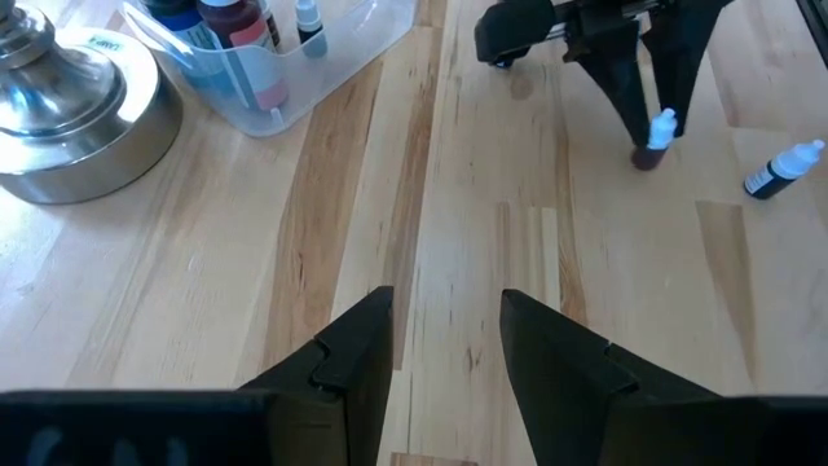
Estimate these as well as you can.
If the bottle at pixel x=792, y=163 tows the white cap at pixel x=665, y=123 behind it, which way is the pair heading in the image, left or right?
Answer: right
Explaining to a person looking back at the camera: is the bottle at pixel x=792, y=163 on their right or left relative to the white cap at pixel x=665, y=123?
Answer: left
